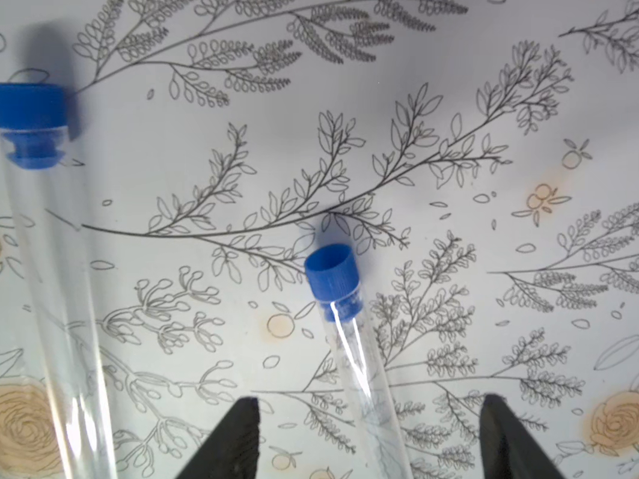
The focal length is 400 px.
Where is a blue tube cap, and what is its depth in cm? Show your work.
Pixel: (331, 267)
Edges: (325, 246), (339, 300)
Span in the image = √((339 − 325)² + (300 − 246)²) = 56 px
Real span ≈ 1.6 cm
Depth = focal length × real span ÷ span in the image = 400 × 1.6 ÷ 56 = 11.4 cm
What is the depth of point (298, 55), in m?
0.116
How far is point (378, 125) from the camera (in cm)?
12.3
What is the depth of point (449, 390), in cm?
15.0
